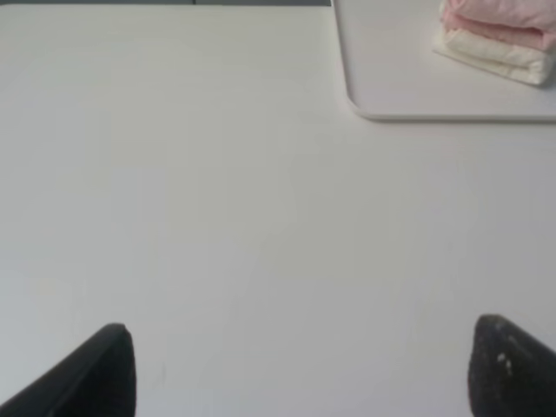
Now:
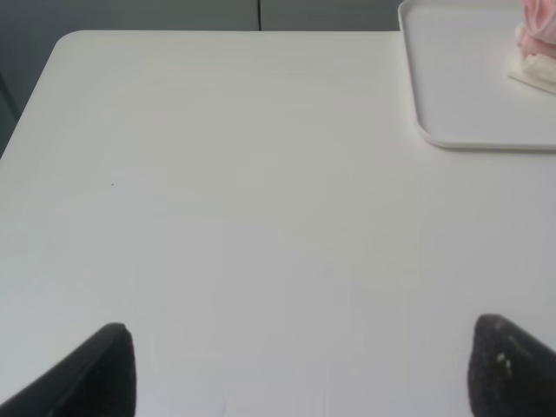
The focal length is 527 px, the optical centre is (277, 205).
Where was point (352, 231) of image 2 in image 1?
[287, 202]
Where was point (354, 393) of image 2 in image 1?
[290, 351]
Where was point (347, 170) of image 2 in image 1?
[282, 144]
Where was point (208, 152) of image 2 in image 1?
[144, 128]
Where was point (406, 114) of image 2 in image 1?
[337, 88]
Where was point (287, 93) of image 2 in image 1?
[223, 68]
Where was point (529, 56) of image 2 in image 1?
[451, 30]
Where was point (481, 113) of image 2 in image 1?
[407, 86]
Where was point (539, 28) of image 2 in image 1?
[458, 3]
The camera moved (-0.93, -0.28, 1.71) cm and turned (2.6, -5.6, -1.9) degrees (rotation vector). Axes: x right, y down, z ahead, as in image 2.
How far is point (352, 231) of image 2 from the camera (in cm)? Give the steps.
Match in image 1: (287, 202)
Lens distortion: small
Corrected for the turn = (287, 202) rotated by (-2.6, 5.6, 1.9) degrees = (339, 227)
Parallax in x = 339 - 352 = -13 px
Pixels from centre = 339 - 277 = 62 px
Depth = (focal length · move right - pixels from centre · move ahead) / parallax = (527 · (-0.93) - 62 · 1.71) / (-13) = (-490.11 - 106.02) / (-13) = -596.13 / (-13) = 45.9 cm
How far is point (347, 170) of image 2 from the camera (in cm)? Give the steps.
Match in image 1: (282, 144)
Lens distortion: small
Corrected for the turn = (282, 144) rotated by (-2.6, 5.6, 1.9) degrees = (335, 169)
Parallax in x = 335 - 347 = -12 px
Pixels from centre = 335 - 277 = 58 px
Depth = (focal length · move right - pixels from centre · move ahead) / parallax = (527 · (-0.93) - 58 · 1.71) / (-12) = (-490.11 - 99.18) / (-12) = -589.29 / (-12) = 49.1 cm
